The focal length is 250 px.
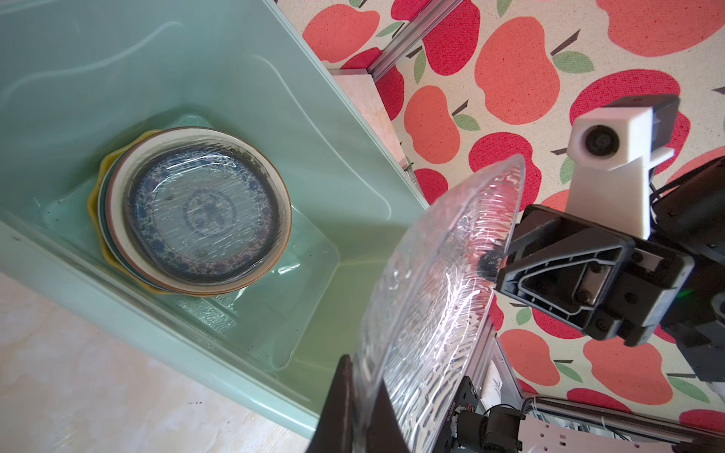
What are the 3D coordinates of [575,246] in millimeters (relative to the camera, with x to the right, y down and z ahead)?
(143, 15, 165)

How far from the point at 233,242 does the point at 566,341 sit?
82.6 cm

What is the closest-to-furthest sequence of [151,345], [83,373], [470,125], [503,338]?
[151,345] → [83,373] → [470,125] → [503,338]

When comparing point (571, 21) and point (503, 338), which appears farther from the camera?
point (503, 338)

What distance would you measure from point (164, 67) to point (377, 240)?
310mm

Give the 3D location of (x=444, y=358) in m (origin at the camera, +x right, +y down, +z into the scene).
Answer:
(0.059, 0.087, 0.171)

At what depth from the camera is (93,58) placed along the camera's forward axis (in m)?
0.18

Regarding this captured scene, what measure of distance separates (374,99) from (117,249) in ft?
1.89

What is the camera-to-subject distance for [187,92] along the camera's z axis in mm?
300

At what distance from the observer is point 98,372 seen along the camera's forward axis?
0.801 ft

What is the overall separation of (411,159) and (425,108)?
0.13 m

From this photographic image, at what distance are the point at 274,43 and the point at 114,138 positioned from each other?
0.18 meters

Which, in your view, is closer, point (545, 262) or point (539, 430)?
point (545, 262)

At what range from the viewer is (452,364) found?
0.17 m

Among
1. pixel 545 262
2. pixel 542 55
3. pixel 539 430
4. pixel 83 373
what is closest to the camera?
pixel 545 262

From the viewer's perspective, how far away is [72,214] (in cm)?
25.2

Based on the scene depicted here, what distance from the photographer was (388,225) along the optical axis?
36.8 cm

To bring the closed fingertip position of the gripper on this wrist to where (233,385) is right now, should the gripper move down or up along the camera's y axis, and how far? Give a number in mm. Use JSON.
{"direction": "down", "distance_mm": 41}

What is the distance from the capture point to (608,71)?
0.44 m

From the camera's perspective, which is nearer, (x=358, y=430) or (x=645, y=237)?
(x=358, y=430)

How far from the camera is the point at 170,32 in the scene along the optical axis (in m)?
0.22

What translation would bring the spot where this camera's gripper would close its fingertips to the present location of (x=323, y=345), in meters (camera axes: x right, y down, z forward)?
(-0.044, 0.104, 0.245)

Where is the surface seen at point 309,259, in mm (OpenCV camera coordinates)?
(-78, 57, 418)

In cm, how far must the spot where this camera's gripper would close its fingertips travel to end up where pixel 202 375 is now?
10.5

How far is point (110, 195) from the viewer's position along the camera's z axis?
225mm

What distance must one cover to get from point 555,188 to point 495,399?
517 mm

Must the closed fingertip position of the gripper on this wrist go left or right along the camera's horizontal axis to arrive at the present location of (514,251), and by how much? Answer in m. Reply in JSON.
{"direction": "right", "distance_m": 0.113}
